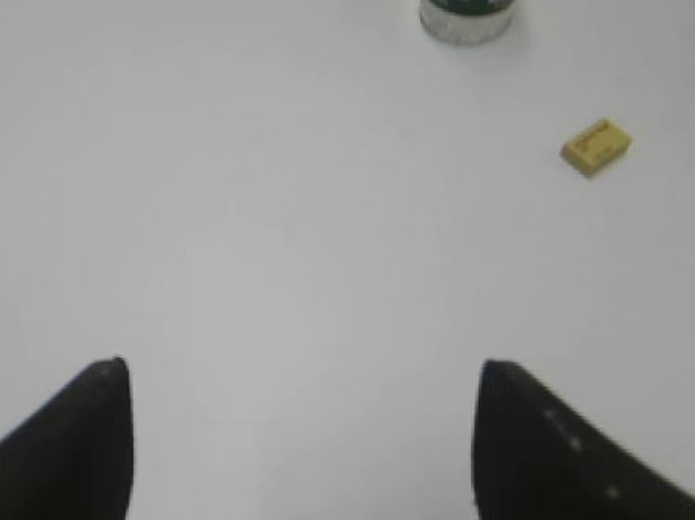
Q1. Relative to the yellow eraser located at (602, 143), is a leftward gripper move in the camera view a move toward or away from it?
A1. away from

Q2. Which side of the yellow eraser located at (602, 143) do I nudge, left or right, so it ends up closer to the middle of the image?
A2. right

